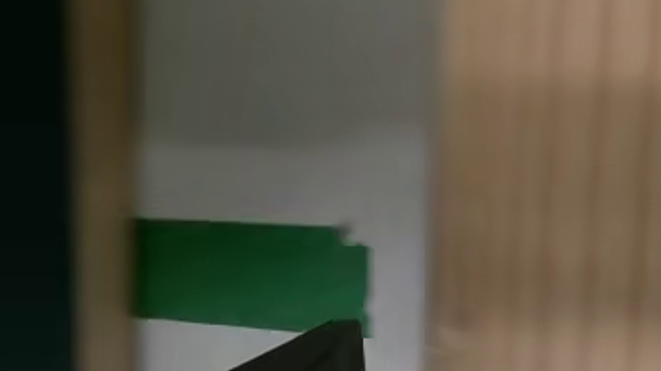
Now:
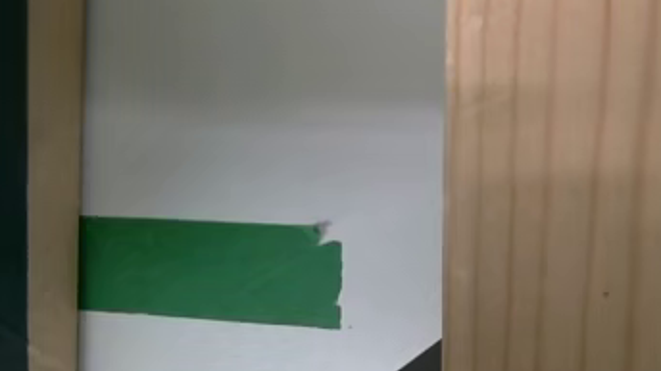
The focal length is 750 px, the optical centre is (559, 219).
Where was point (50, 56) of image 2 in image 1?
[88, 61]
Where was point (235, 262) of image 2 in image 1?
[272, 269]
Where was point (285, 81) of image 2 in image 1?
[318, 81]
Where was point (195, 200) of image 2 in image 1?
[231, 205]
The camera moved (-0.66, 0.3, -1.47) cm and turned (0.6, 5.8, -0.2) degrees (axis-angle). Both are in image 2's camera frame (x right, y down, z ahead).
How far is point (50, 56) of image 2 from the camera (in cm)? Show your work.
Same point in image 1: (88, 61)
Lens distortion: small
Corrected for the turn = (88, 61) rotated by (-0.6, -5.8, 0.2) degrees = (-24, 56)
Shift in x = -24 - 50 = -74 px
Pixels from centre = -24 - 559 = -583 px
Depth = (focal length * move right - pixels from centre * move ahead) / shift = (750 * (-0.66) - (-583) * (-1.47)) / (-74) = (-495 - 857.01) / (-74) = -1352.01 / (-74) = 18.3 cm
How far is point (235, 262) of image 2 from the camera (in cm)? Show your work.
Same point in image 1: (272, 269)
Lens distortion: small
Corrected for the turn = (272, 269) rotated by (-0.6, -5.8, 0.2) degrees = (181, 278)
Shift in x = 181 - 235 = -54 px
Pixels from centre = 181 - 559 = -378 px
Depth = (focal length * move right - pixels from centre * move ahead) / shift = (750 * (-0.66) - (-378) * (-1.47)) / (-54) = (-495 - 555.66) / (-54) = -1050.66 / (-54) = 19.5 cm
